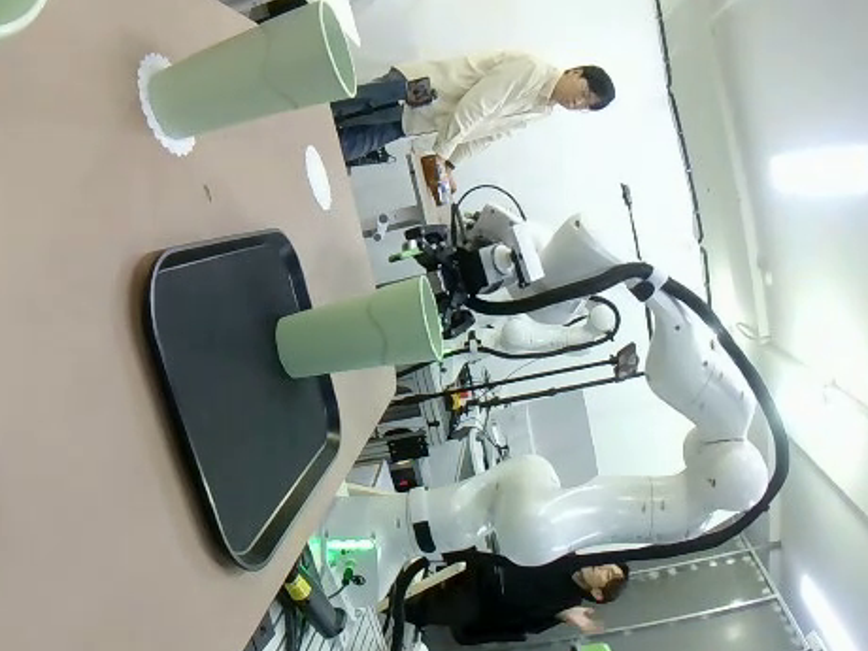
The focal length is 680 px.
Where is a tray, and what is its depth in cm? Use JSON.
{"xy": [255, 433], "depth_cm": 60.1}
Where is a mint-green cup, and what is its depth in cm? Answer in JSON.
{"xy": [389, 325], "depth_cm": 64.4}
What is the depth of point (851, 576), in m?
2.95
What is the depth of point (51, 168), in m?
0.37
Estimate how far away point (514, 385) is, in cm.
293.0
